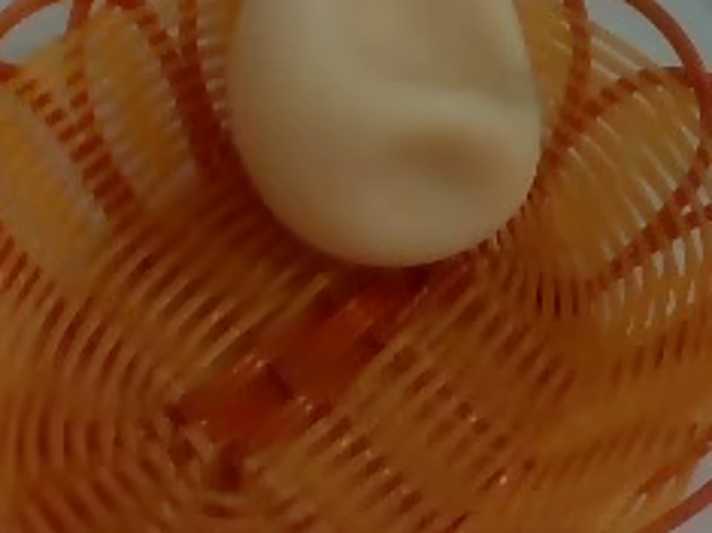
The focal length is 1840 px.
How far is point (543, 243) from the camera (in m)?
0.340
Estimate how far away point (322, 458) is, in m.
0.290
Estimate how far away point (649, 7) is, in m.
0.383
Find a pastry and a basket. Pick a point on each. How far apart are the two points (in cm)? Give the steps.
Pastry: at (383, 83), depth ≈ 30.0 cm
Basket: at (177, 434), depth ≈ 28.5 cm
Offset across the image ≈ 6.4 cm
Depth offset = 30.0 - 28.5 = 1.5 cm
Straight-line distance = √(offset across the image² + depth offset²) = √(6.4² + 1.5²) = 6.6 cm
